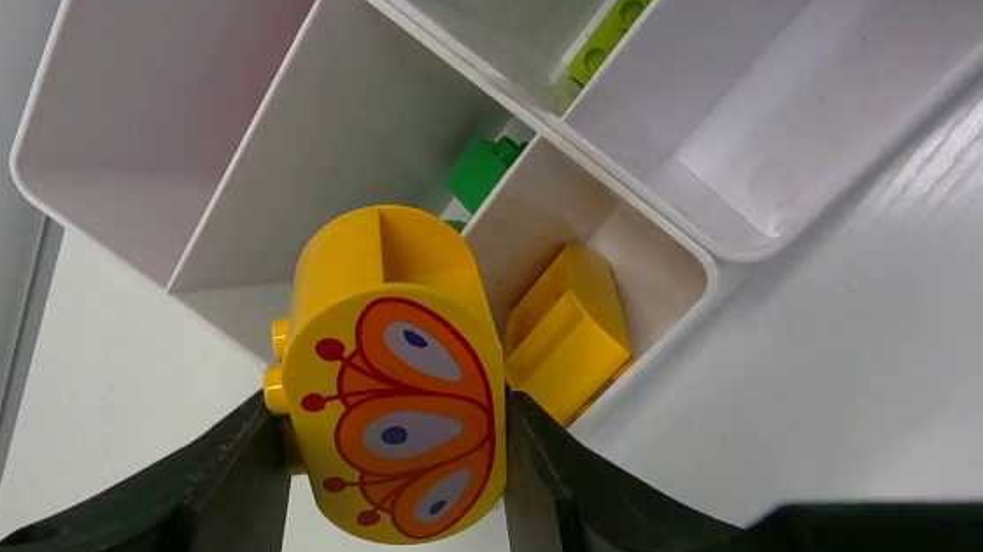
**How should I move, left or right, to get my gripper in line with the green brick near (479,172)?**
Right

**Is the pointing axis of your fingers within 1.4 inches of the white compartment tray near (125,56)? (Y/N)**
N

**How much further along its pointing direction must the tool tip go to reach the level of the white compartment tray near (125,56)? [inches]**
3.4 inches

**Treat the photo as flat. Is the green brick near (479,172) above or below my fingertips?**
Above

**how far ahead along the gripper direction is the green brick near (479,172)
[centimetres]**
9.4 centimetres

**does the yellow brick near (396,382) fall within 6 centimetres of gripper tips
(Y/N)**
Y

